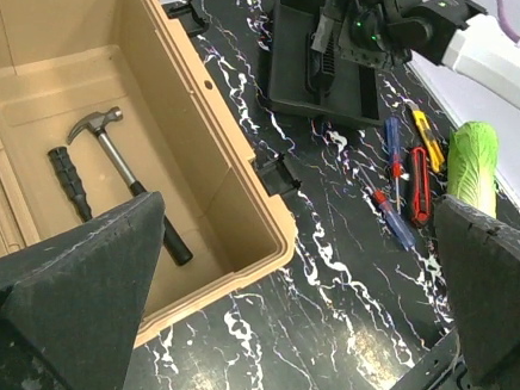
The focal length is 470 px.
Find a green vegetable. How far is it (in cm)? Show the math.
Pixel: (474, 143)
Opposite edges: (447, 167), (495, 169)
Size in the image = √((495 - 447)² + (169 - 167)²) = 48 px
Real size ≈ 7.9 cm
Depth = focal length × real size / size in the image = 470 × 7.9 / 48 = 77.4 cm
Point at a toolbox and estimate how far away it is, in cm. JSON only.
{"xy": [31, 47], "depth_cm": 62.8}
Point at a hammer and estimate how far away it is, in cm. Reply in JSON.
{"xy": [94, 122], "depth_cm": 63.8}
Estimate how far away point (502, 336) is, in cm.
9.5
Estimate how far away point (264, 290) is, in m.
0.635
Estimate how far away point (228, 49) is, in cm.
81.0
